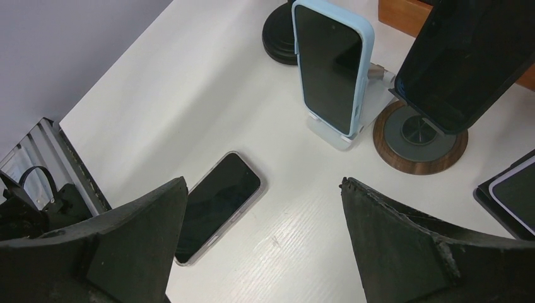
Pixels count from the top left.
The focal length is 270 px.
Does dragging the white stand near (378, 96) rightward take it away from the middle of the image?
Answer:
yes
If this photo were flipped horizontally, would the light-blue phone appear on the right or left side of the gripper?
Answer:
left
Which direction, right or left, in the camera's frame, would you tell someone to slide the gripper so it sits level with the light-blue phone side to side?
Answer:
right
